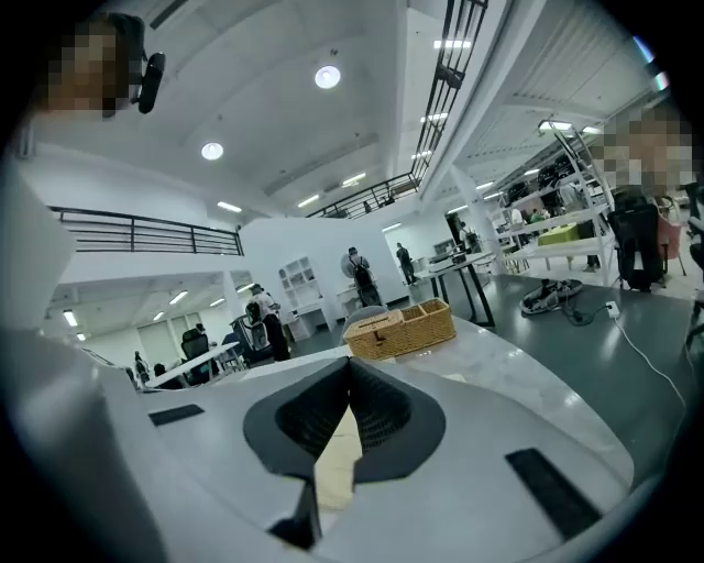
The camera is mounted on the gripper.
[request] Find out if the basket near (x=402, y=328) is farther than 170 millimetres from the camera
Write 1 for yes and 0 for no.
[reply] 1
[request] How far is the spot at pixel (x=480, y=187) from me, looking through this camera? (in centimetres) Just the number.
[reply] 372.3
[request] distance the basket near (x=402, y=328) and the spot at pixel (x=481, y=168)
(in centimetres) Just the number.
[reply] 496.6
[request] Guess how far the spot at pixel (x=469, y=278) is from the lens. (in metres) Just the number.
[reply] 3.429
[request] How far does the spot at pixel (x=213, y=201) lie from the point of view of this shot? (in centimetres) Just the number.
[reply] 438.2
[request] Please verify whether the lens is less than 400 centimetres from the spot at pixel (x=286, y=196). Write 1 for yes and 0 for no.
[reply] 0
